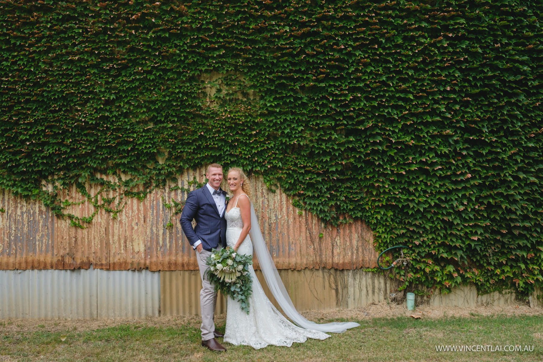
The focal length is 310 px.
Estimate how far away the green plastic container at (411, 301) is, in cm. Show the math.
Edge pixels: (410, 292), (410, 310)
Physical size ≈ 30.3 cm
Apparent size = 310 - 292 = 18 px
Depth = focal length × physical size / apparent size = 310 × 30.3 / 18 = 521.8 cm
